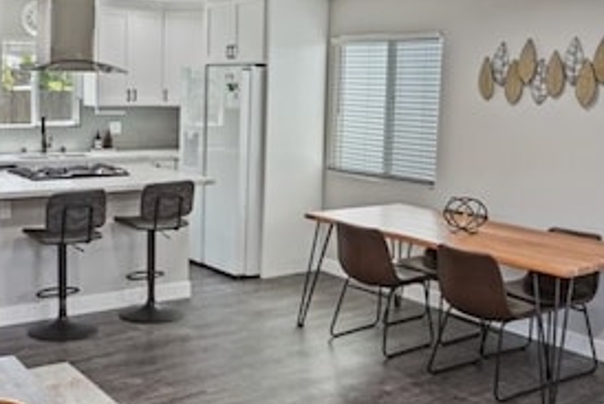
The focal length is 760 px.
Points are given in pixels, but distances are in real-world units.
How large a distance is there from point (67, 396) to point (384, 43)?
372cm

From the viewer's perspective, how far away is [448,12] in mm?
5671

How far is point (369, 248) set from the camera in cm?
473

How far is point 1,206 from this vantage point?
483 centimetres

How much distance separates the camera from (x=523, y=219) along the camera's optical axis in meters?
5.38

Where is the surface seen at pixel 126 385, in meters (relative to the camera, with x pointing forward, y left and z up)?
(4.13, 0.97, -1.00)

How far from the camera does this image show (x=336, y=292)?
20.5ft

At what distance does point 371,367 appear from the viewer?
15.2ft

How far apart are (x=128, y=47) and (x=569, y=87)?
4.47 metres

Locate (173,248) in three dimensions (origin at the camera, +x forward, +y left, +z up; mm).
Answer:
(5719, 991, -350)

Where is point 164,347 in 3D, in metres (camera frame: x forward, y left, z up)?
(4.76, 0.88, -0.91)

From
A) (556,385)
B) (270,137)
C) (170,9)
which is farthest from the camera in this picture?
(170,9)

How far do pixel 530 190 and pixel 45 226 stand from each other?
10.7 ft

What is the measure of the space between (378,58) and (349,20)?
45 centimetres

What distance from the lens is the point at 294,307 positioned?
5.77 meters

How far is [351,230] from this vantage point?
483 cm

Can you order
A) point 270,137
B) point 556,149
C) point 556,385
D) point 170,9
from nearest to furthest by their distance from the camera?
point 556,385 → point 556,149 → point 270,137 → point 170,9

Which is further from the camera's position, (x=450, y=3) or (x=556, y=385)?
(x=450, y=3)

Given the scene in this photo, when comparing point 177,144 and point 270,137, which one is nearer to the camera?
point 270,137

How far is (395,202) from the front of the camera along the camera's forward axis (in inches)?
246

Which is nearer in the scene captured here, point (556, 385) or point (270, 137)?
point (556, 385)

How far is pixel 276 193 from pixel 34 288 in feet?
7.39

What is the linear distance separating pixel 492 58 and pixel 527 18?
14.5 inches
